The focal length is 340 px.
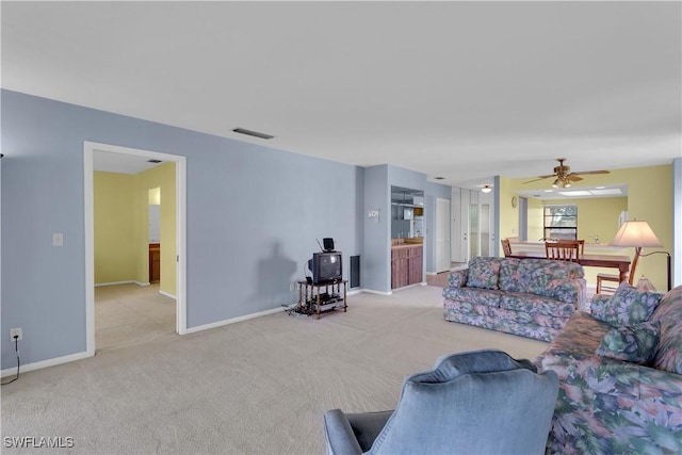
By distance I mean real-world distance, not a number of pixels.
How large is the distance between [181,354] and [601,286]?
6.93 metres

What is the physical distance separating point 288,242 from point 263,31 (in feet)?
11.9

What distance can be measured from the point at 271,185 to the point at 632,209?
677 centimetres

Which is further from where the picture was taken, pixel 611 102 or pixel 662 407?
pixel 611 102

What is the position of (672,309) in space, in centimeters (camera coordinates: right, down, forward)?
(228, 56, 234)

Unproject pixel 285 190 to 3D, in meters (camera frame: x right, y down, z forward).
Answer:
(-0.87, -0.58, 5.27)

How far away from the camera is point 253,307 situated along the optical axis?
483cm

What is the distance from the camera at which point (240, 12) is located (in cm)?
181

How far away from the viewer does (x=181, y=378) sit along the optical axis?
291 centimetres

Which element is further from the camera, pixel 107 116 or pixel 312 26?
pixel 107 116

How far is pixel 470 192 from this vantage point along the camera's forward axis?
1033 cm

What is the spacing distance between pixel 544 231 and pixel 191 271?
38.4ft

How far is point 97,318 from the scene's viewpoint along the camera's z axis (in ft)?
15.6

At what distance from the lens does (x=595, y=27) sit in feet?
6.32

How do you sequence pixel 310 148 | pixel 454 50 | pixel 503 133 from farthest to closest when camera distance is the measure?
pixel 310 148 → pixel 503 133 → pixel 454 50

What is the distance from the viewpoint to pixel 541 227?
38.2ft

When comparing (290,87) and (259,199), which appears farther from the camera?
(259,199)

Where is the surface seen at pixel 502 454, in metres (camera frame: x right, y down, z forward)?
(0.52, 0.73, 1.09)

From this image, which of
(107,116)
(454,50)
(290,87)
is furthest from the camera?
(107,116)

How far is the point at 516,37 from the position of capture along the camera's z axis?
2.05m

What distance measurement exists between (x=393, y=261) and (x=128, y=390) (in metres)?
4.83

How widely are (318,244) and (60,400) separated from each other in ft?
12.6

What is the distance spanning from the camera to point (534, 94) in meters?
2.95
